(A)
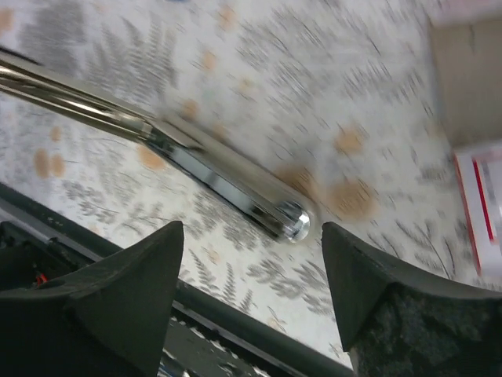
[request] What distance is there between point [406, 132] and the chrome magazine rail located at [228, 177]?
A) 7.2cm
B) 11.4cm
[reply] B
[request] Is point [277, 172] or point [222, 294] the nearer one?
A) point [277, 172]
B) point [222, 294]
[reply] A
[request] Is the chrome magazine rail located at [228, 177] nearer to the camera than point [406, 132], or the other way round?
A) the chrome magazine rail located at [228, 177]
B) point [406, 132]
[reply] B
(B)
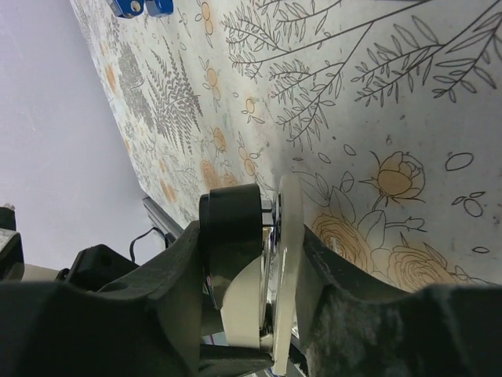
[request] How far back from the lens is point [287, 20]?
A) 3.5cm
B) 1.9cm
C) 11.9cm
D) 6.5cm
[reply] C
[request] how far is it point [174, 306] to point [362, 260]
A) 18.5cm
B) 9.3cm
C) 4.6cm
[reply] B
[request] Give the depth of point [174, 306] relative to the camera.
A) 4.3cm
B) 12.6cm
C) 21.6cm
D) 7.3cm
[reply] D
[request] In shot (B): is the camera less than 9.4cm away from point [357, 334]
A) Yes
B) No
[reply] A
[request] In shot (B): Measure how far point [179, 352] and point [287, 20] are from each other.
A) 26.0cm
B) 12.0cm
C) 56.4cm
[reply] B
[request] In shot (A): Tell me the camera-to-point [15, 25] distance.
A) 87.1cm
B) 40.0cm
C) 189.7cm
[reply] B
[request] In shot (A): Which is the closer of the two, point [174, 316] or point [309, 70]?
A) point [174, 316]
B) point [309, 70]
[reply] B
